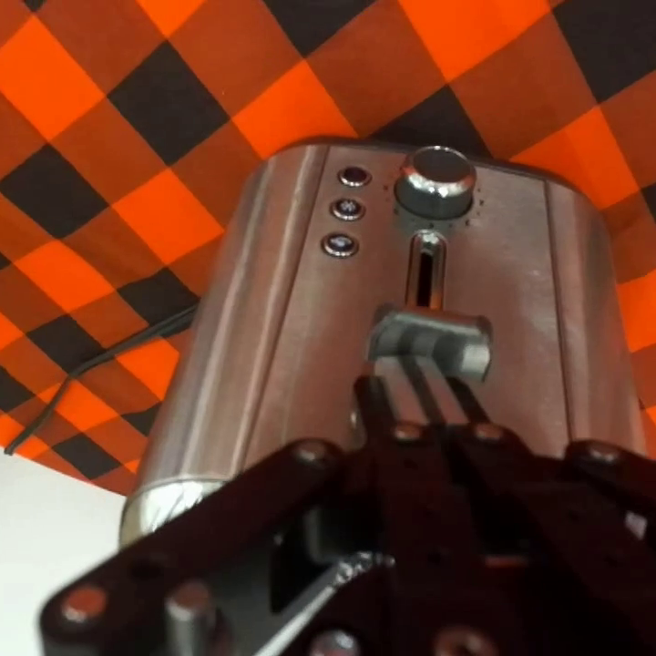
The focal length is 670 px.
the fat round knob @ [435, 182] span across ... 26 mm
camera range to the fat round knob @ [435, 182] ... 225 mm
